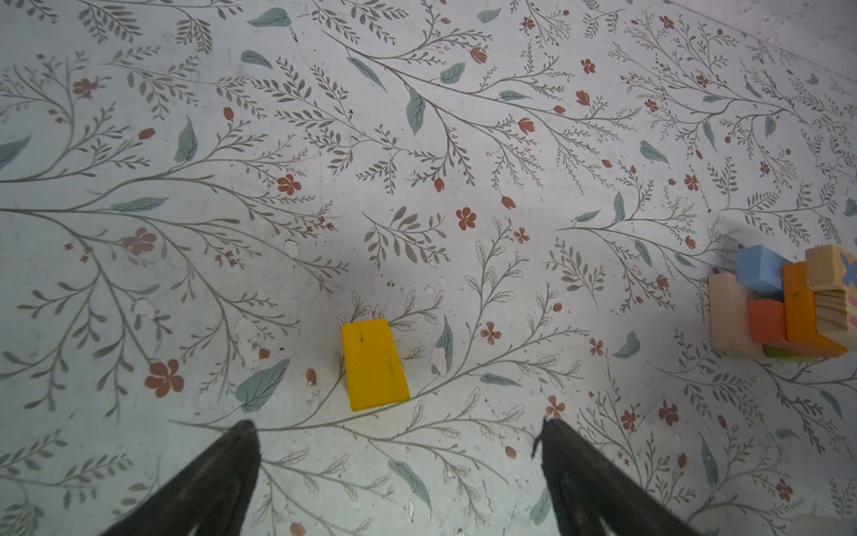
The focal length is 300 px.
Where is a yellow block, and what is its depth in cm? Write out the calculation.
Pixel: (375, 364)
Opposite edges: (345, 368), (399, 358)
Size in pixels = √((399 − 345)² + (368 − 358)²) = 55 px
Actual size ≈ 2.9 cm
Depth = focal length × actual size / size in pixels = 300 × 2.9 / 55 = 15.8 cm
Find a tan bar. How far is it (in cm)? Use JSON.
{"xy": [728, 315], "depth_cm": 23.6}
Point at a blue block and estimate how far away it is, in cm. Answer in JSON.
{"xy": [760, 271], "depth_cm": 23.3}
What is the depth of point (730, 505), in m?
0.210
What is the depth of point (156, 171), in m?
0.190
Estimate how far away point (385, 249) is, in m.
0.207
